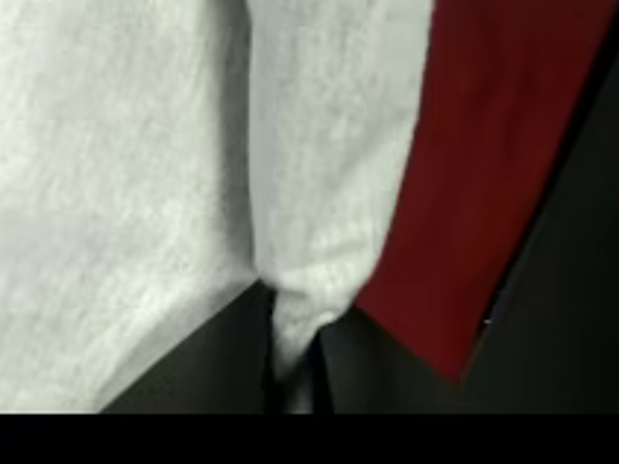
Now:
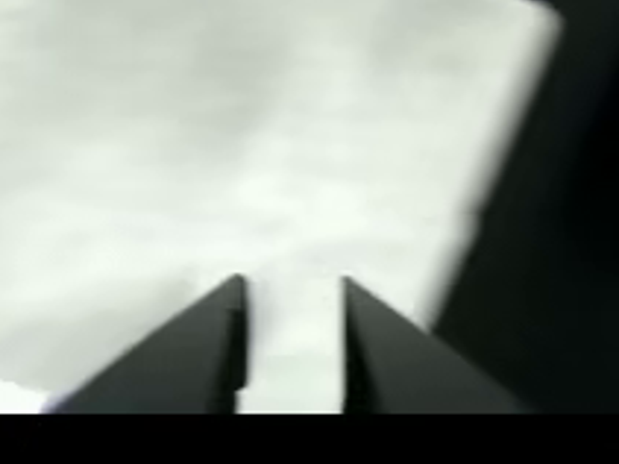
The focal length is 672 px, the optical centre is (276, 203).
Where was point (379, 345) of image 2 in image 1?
on the gripper
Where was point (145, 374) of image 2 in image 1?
on the gripper
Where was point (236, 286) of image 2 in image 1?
on the gripper
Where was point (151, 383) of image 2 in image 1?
on the gripper
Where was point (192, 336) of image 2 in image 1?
on the gripper
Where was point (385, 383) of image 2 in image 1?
on the gripper
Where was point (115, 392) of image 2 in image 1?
on the gripper
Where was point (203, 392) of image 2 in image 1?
on the gripper
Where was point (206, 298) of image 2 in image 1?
on the gripper
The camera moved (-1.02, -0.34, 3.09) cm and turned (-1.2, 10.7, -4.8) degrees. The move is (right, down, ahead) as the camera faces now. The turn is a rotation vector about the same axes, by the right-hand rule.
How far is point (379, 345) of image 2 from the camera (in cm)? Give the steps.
Match in image 1: it moves with the camera, so can't triangulate
Depth by eye ≈ 12.6 cm
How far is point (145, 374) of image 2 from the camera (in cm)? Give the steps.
Match in image 1: it moves with the camera, so can't triangulate
Depth by eye ≈ 11.0 cm
